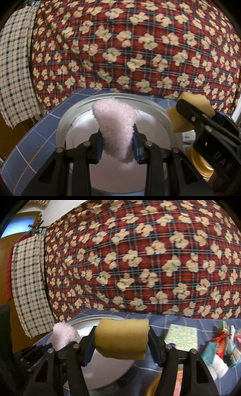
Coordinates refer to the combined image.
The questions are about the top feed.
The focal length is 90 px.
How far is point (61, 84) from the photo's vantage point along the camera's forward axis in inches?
20.08

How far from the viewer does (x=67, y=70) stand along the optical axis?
47.2cm

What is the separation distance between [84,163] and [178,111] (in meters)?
0.115

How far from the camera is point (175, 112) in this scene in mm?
110

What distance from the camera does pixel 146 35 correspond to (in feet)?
0.926

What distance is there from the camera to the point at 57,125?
0.760 feet

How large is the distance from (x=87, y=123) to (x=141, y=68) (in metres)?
0.302

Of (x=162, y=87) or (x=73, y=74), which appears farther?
(x=73, y=74)

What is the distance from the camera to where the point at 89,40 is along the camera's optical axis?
1.087ft

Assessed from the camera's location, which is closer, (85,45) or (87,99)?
(87,99)

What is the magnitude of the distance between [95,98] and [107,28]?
0.300 m

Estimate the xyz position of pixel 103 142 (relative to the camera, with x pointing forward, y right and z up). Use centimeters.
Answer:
(9.4, -1.6, -4.3)

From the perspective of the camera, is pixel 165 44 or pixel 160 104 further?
pixel 160 104

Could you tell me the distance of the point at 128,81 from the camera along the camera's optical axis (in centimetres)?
41.4

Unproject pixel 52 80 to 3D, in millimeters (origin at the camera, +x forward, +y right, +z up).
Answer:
(503, -447, 157)

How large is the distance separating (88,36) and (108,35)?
0.096m

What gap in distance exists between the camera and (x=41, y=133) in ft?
0.617
